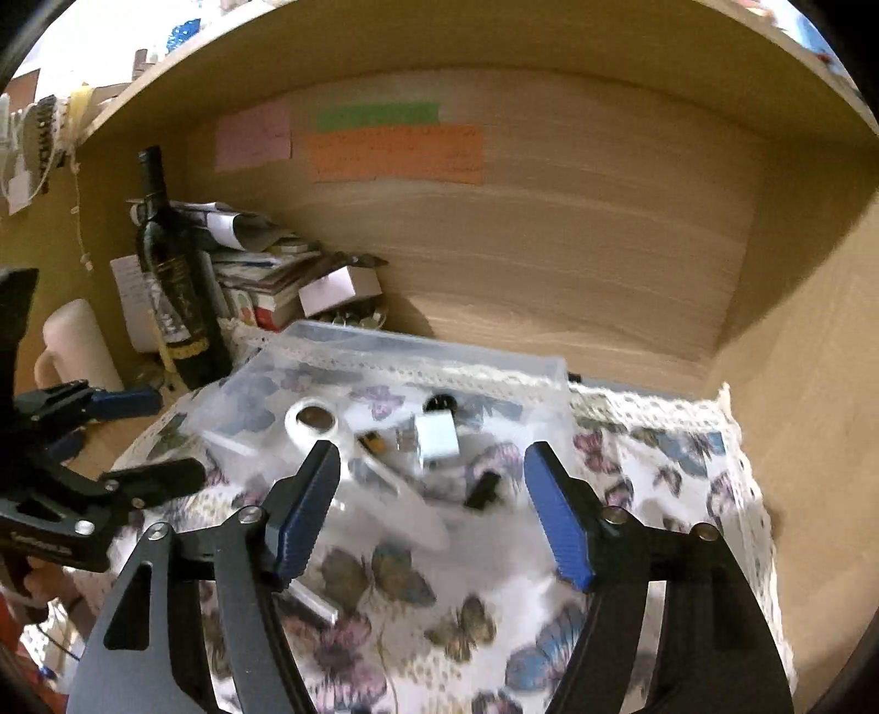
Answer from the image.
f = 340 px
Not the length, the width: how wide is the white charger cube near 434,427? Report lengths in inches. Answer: ~1.2 inches
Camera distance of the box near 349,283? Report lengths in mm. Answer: ~342 millimeters
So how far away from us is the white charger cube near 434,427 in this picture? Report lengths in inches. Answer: ~10.1 inches
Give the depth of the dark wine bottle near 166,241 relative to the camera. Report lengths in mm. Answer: ~252 millimeters
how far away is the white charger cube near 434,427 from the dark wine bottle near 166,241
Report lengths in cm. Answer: ~32.4 centimeters
